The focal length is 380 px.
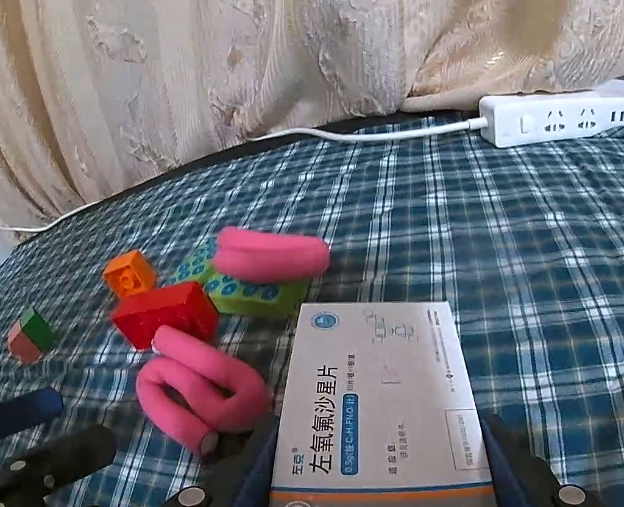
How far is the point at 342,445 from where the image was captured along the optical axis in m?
0.093

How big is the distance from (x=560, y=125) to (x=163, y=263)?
1.237 feet

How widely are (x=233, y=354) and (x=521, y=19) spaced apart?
0.399m

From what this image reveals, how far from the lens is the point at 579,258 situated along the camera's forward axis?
0.552 ft

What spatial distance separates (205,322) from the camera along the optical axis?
7.99 inches

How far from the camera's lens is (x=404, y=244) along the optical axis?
223mm

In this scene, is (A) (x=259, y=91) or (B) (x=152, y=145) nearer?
(A) (x=259, y=91)

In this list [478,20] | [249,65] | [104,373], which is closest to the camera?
[104,373]

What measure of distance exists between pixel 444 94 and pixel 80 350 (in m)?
0.405

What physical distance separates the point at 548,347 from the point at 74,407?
0.282m

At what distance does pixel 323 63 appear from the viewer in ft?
1.196

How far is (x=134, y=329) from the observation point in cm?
21.2

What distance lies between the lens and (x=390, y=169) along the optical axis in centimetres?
31.2

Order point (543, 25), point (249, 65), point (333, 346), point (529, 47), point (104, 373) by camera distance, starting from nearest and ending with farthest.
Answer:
point (333, 346), point (104, 373), point (543, 25), point (529, 47), point (249, 65)

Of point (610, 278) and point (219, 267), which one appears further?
point (219, 267)

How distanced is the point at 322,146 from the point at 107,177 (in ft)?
1.268

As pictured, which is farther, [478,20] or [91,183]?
[91,183]

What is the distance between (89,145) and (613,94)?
0.694 metres

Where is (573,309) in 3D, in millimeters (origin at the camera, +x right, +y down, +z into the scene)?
(122, 22, 144)

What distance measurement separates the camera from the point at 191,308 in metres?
0.195

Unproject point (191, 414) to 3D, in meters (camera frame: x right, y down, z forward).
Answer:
(-0.057, 0.068, 0.151)

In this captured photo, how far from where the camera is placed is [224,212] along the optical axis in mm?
341

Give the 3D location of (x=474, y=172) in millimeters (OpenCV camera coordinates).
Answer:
(125, -68, 274)
